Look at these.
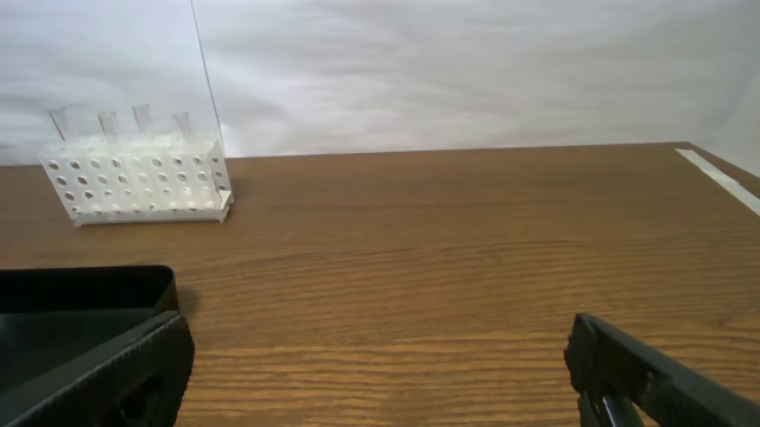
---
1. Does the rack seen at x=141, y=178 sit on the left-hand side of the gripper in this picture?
yes
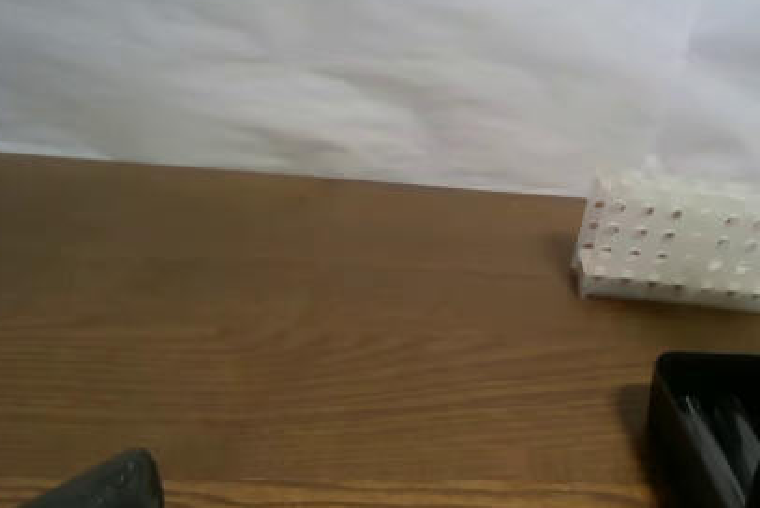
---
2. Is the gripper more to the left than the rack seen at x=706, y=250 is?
yes
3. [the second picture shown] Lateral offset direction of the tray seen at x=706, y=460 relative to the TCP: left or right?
right
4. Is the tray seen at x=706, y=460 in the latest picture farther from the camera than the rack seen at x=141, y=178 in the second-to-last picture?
no
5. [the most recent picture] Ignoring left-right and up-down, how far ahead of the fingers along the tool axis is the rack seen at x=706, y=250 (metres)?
0.373 m
